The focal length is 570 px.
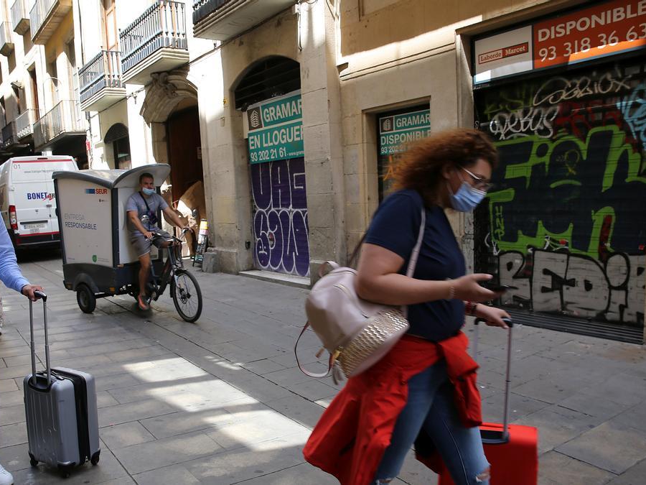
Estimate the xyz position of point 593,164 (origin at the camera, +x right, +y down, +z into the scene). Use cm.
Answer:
(269, -77, 579)

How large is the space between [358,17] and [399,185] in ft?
21.7

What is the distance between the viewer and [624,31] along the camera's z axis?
5.43m

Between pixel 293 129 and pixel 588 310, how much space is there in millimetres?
5509

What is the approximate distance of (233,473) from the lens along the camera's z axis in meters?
3.21

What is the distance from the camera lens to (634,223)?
5528 mm

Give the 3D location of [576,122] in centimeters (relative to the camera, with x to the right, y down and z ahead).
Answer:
(257, -122, 589)

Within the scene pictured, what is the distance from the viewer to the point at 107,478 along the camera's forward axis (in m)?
3.16

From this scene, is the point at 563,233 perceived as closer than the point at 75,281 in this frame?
Yes

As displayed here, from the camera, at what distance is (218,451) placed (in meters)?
3.48

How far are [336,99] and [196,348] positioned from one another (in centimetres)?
440

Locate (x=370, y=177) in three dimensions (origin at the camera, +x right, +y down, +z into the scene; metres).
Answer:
(0.68, -0.95, 8.25)

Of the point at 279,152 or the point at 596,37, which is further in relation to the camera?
the point at 279,152

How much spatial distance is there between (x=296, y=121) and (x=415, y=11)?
298cm

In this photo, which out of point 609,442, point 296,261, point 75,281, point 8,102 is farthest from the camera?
point 8,102

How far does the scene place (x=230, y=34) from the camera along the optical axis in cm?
1035

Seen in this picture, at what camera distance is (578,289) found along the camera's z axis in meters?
6.04

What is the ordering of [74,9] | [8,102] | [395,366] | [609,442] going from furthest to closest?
[8,102] → [74,9] → [609,442] → [395,366]

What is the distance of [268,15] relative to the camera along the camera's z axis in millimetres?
9532

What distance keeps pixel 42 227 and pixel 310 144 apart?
919cm

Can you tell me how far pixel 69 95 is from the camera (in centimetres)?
2057

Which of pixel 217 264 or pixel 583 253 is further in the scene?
pixel 217 264

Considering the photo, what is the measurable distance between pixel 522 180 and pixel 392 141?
208 centimetres
